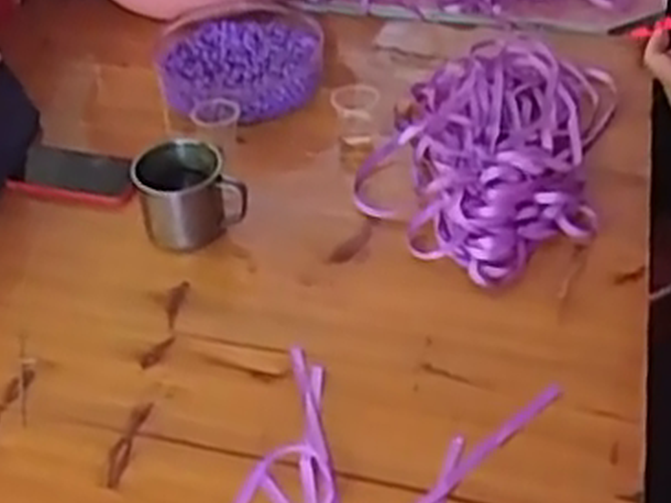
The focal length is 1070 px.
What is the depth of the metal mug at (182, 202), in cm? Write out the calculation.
Edges: (134, 187), (248, 187)
Actual size ≈ 11.1 cm
Size in pixels = 248 - 134 = 114 px
Distance from the camera = focal length × actual size / size in pixels = 1070 × 11.1 / 114 = 104.2 cm
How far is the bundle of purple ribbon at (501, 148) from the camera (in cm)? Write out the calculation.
Edges: (353, 183), (586, 183)
Actual size ≈ 24.6 cm
Size in pixels = 586 - 353 = 233 px
Distance from the camera = focal length × actual size / size in pixels = 1070 × 24.6 / 233 = 113.0 cm
